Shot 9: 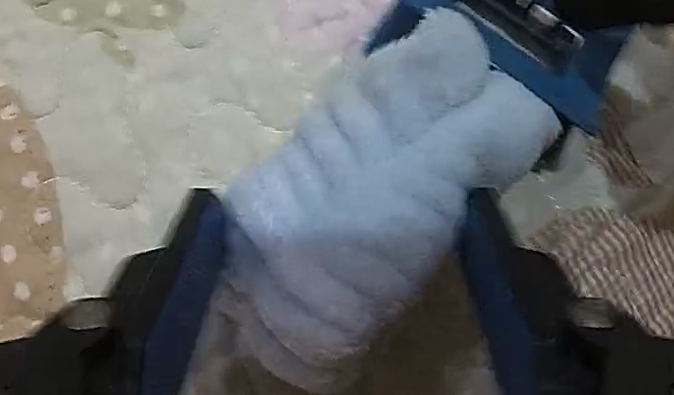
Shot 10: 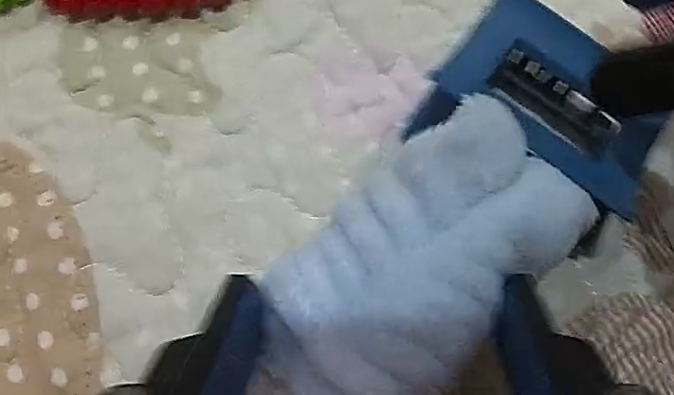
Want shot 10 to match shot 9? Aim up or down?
down
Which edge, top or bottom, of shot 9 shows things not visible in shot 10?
bottom
